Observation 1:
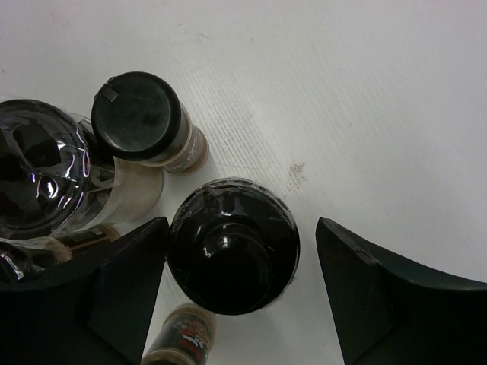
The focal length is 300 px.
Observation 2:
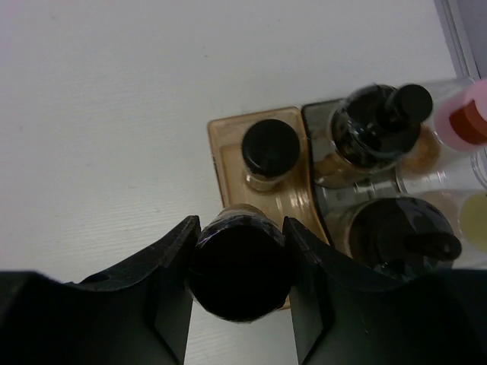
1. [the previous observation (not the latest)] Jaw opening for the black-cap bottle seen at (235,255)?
2.2 in
